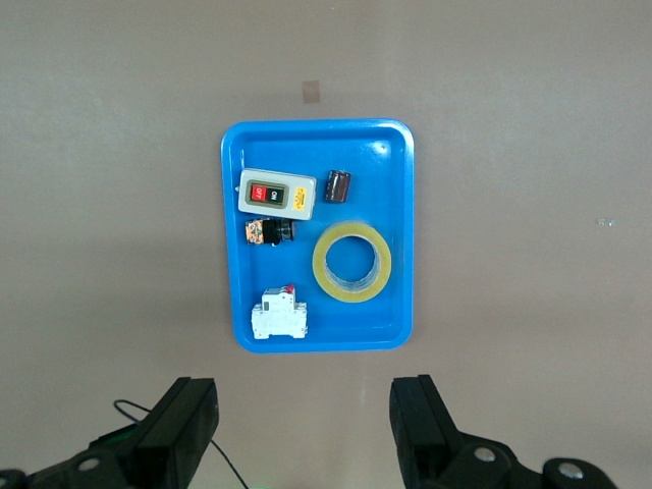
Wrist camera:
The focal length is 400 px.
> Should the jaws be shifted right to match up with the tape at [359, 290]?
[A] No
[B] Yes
B
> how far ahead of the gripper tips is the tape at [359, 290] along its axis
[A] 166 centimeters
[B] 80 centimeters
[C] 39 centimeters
C
